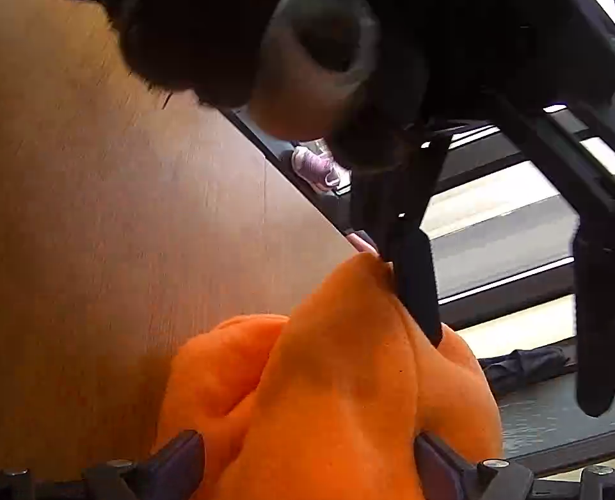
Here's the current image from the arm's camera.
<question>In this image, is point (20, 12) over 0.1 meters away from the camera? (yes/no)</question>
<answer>yes</answer>
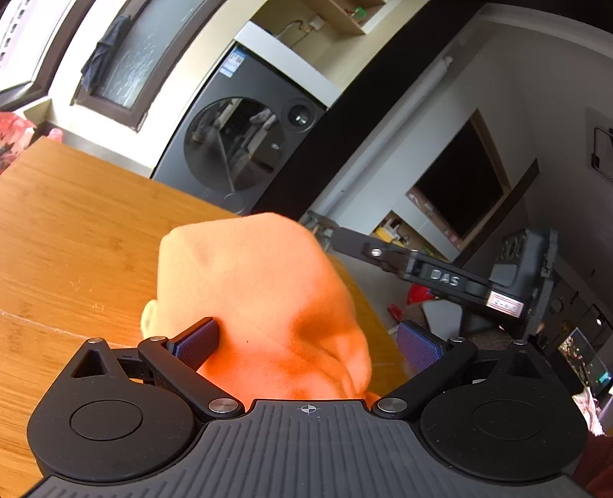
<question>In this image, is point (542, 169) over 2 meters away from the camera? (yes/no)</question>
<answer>yes</answer>
